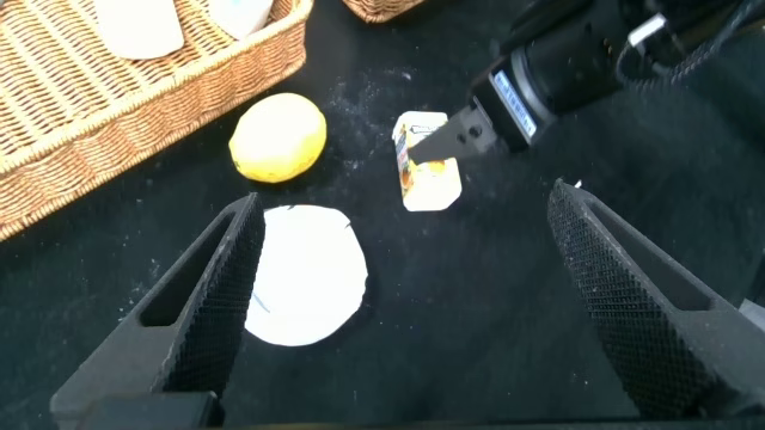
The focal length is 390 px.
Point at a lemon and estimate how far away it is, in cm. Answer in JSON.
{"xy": [280, 133], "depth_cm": 29.5}
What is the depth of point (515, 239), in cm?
36.2
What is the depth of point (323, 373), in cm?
28.4
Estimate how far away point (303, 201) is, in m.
0.331
